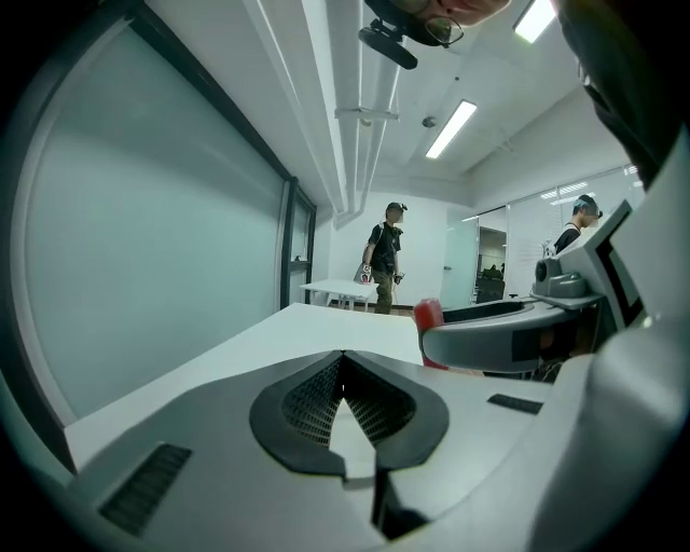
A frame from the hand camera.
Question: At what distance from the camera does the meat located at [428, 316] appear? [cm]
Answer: Roughly 10 centimeters.

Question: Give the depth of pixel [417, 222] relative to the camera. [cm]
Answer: Approximately 328 centimeters.

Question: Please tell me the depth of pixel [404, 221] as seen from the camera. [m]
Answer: 3.29 meters, roughly.

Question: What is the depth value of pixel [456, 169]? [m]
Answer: 3.03 meters, roughly.

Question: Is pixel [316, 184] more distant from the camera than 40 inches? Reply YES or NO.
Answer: YES

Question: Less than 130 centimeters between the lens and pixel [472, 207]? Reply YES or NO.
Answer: NO

